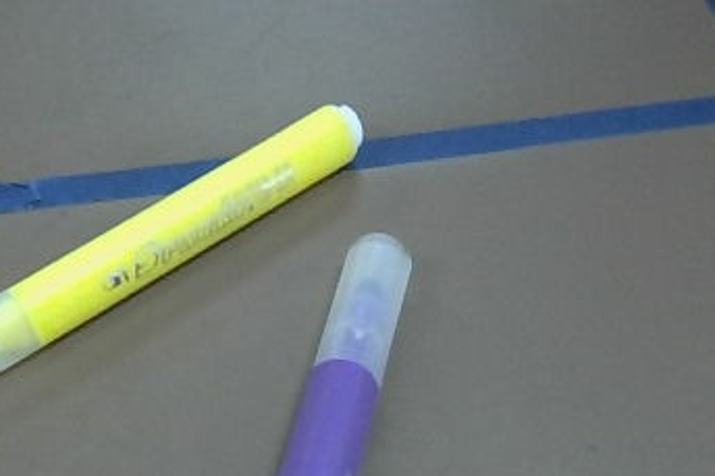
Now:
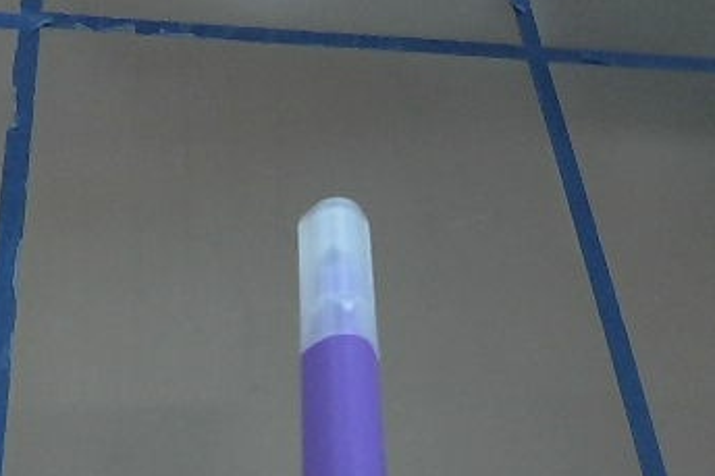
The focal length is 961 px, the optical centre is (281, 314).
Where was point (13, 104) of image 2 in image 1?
out of view
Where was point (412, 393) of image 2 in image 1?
[424, 3]
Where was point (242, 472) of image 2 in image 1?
[225, 100]
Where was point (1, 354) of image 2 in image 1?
out of view
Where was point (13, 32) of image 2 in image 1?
out of view
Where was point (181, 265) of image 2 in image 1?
out of view
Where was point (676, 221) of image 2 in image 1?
out of view
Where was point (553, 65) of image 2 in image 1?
out of view
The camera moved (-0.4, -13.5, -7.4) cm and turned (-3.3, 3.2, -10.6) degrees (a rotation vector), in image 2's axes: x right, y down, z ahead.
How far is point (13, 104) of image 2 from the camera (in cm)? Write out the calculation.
Match in image 1: out of view, so can't triangulate
Estimated depth ≈ 40.7 cm
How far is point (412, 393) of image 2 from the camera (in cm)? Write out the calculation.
Match in image 1: (424, 3)
Lens distortion: small
Without the rotation = (424, 3) rotated by (3.3, -3.2, 10.6) degrees = (432, -29)
Disparity in y = -29 − 393 = -422 px
Pixels from centre = -29 − 314 = -343 px
Depth = (focal length × move down − pixels from centre × move ahead) ÷ disparity = (961 × (-13.5) − (-343) × (-7.4)) ÷ (-422) = (-12973.5 − 2538.2) ÷ (-422) = -15511.7 ÷ (-422) = 36.8 cm
